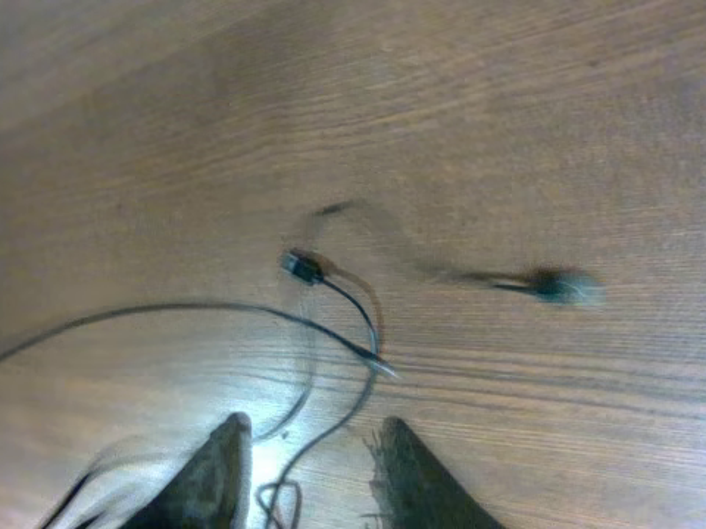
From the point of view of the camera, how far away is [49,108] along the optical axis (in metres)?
0.45

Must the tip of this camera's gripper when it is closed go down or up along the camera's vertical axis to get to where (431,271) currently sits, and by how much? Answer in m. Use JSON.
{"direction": "up", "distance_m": 0.030}

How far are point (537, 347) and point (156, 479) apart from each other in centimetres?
39.0

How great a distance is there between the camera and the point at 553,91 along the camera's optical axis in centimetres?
25.7

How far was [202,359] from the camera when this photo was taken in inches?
15.99

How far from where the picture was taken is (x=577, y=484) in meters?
0.28

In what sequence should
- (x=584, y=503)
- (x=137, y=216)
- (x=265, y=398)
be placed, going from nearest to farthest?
(x=584, y=503)
(x=265, y=398)
(x=137, y=216)

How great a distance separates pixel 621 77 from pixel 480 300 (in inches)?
5.36

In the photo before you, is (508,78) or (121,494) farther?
(121,494)

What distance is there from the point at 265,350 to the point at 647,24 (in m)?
0.31

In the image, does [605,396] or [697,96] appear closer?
[697,96]

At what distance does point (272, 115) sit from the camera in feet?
1.10

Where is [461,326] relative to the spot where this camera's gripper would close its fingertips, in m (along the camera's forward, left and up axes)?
(0.204, -0.073, -0.004)

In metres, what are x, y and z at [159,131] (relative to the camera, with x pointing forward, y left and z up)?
(0.387, 0.162, 0.111)

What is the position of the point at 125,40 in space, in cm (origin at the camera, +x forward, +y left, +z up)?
(38.9, 19.3, 19.0)

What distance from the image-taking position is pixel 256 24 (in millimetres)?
329

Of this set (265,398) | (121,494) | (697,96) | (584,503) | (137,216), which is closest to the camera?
(697,96)

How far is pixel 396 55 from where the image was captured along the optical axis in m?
0.29

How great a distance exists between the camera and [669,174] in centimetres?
24.1

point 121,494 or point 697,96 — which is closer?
point 697,96

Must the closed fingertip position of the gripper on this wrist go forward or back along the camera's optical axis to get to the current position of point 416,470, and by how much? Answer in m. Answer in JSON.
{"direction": "back", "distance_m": 0.024}

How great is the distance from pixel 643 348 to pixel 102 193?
0.44 metres

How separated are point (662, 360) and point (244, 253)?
0.27 meters

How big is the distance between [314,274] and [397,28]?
0.17 meters

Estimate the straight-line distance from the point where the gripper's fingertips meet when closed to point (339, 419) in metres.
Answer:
0.27

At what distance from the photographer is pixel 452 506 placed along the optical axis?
2.41 inches

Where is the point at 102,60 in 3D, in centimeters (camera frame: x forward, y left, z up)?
(40.5, 22.3, 18.1)
